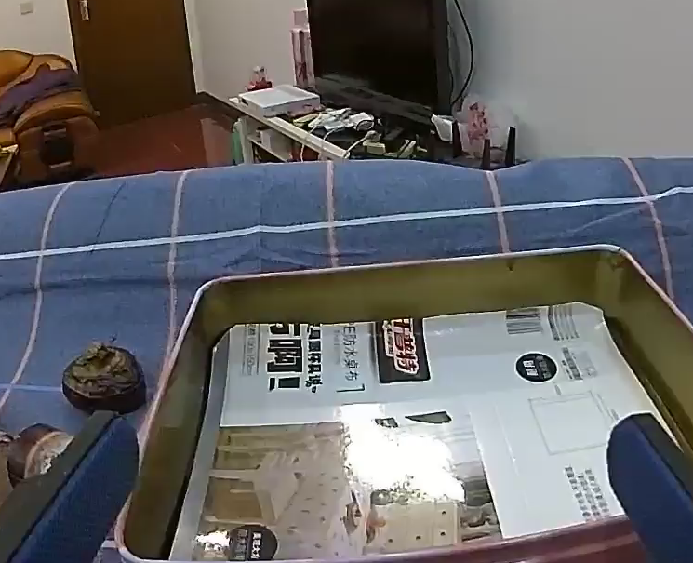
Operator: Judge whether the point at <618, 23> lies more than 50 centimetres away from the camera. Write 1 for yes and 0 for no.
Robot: 1
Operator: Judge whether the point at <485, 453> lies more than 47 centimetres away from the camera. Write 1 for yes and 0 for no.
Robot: 0
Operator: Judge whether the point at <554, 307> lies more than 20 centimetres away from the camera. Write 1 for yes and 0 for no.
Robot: 1
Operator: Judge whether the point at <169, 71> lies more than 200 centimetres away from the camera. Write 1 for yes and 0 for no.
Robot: 1
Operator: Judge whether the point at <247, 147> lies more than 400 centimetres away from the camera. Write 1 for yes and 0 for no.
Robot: 0
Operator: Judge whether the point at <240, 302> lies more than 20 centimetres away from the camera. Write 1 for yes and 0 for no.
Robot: 1
